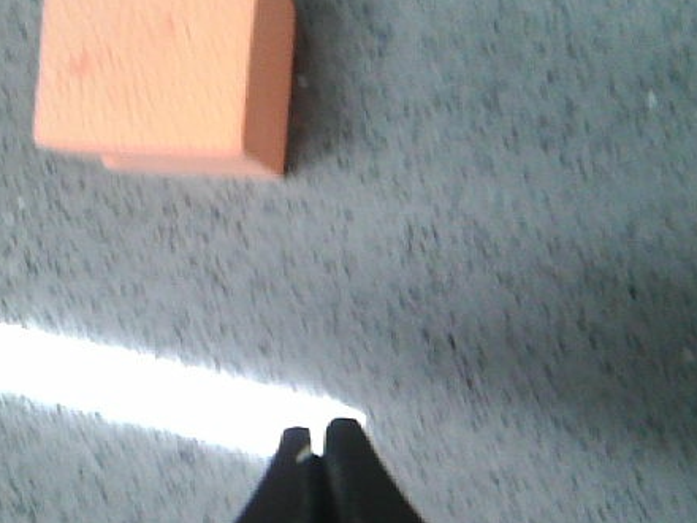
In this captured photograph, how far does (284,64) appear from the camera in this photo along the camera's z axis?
254 mm

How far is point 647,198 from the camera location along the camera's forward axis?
259mm

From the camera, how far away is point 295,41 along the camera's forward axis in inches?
10.65

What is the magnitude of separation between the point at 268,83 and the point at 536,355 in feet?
0.404

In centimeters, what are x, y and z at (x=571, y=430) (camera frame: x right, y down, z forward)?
(7.2, 5.5, 25.8)

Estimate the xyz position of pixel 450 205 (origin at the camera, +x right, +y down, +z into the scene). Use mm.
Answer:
(34, -19, 264)

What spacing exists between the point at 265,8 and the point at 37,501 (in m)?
0.187

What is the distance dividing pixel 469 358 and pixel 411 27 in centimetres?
11.4

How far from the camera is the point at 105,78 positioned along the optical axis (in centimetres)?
21.2

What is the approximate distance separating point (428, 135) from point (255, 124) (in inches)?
2.74

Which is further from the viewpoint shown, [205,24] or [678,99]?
[678,99]

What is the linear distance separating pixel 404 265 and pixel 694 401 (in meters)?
0.102

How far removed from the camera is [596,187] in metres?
0.260

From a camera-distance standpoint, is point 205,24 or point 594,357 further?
point 594,357

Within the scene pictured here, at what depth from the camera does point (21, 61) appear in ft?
0.917

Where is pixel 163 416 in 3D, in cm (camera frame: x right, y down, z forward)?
(-6.5, 5.4, 27.1)

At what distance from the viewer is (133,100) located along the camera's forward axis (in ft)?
0.692

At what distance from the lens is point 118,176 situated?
0.275 m

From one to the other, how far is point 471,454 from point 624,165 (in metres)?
0.107

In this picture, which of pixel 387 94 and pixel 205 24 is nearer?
pixel 205 24

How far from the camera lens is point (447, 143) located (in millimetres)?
265
